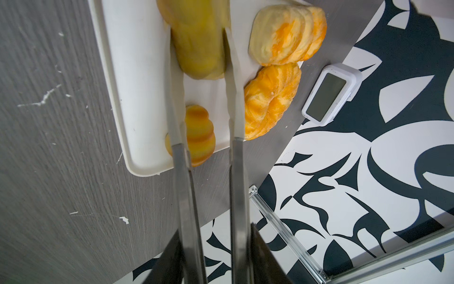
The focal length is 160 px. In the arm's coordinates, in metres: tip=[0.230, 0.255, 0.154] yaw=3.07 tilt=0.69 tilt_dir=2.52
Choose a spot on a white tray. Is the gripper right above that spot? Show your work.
White tray: pixel (137, 98)
Spot straight below the gripper: (139, 110)
Offset right in the picture ≈ 0.002 m
Offset up in the picture ≈ 0.012 m
Picture right, in the arm's axes = (cos(yaw), sin(yaw)) = (cos(3.07), sin(3.07)) = (-0.997, 0.072)
Picture up, in the arm's axes = (-sin(yaw), cos(yaw)) = (-0.072, -0.997)
Move = offset right × picture right + offset up × picture up = 0.002 × (-0.997, 0.072) + 0.012 × (-0.072, -0.997) = (-0.003, -0.012) m
New position = tip + move = (0.230, 0.255) + (-0.003, -0.012) = (0.227, 0.243) m
Distance to move = √((-0.003)² + (-0.012)²) = 0.012 m
Lined up (within 0.02 m)? 0.012 < 0.02, so yes
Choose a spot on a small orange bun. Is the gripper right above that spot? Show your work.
Small orange bun: pixel (200, 135)
Spot straight below the gripper: (139, 110)
Offset right in the picture ≈ 0.052 m
Offset up in the picture ≈ -0.033 m
Picture right, in the arm's axes = (cos(yaw), sin(yaw)) = (cos(3.07), sin(3.07)) = (-0.997, 0.072)
Picture up, in the arm's axes = (-sin(yaw), cos(yaw)) = (-0.072, -0.997)
Move = offset right × picture right + offset up × picture up = 0.052 × (-0.997, 0.072) + (-0.033) × (-0.072, -0.997) = (-0.049, 0.037) m
New position = tip + move = (0.230, 0.255) + (-0.049, 0.037) = (0.181, 0.292) m
Distance to move = √((-0.049)² + 0.037²) = 0.061 m
Lined up (within 0.02 m)? 0.061 ≥ 0.02, so no
